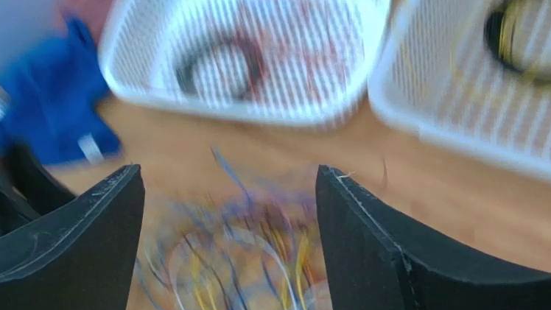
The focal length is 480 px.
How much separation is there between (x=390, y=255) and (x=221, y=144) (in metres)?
0.53

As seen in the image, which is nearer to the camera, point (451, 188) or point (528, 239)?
point (528, 239)

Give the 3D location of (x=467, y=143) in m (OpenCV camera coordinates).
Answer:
(0.161, -0.010, 0.418)

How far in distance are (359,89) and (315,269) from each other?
186mm

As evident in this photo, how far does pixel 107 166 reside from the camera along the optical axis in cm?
63.5

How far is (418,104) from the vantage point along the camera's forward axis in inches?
20.33

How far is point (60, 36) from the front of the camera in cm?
80.0

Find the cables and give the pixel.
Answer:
(251, 289)

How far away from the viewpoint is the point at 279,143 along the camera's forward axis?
1.900ft

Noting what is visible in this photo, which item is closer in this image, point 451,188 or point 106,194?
point 106,194

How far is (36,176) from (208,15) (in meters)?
0.37

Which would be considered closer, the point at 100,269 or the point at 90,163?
the point at 100,269

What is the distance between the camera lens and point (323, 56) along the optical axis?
599mm

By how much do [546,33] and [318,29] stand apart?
0.824 ft

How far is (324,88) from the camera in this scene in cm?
58.3

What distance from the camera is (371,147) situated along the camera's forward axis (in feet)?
1.79

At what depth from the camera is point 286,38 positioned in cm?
62.7

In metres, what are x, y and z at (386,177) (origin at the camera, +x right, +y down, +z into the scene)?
(0.117, 0.023, 0.524)
